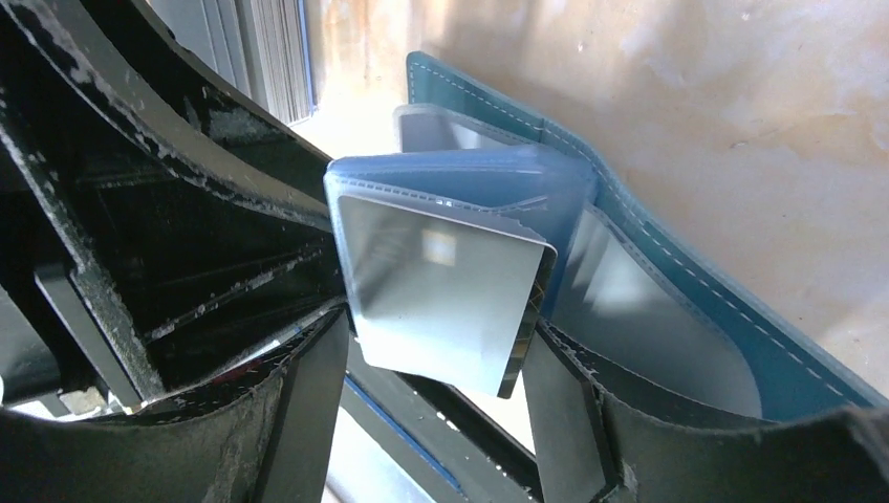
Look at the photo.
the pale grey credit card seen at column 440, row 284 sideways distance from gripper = 0.1 inches right
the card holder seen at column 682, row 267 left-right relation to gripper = Right
